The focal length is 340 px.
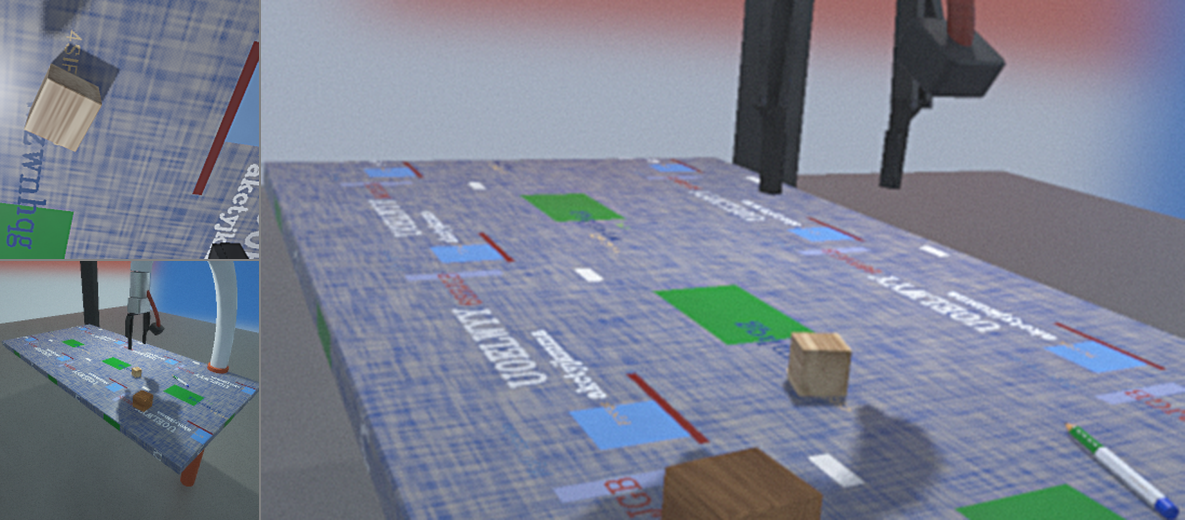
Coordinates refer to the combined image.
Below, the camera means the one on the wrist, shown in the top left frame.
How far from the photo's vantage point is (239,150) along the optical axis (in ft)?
0.78

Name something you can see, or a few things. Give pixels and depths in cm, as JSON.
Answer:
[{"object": "cube", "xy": [64, 108], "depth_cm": 17.4}]

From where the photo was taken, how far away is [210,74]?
0.697 feet

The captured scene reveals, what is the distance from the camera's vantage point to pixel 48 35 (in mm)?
189

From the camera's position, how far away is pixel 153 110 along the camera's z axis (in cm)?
21.6
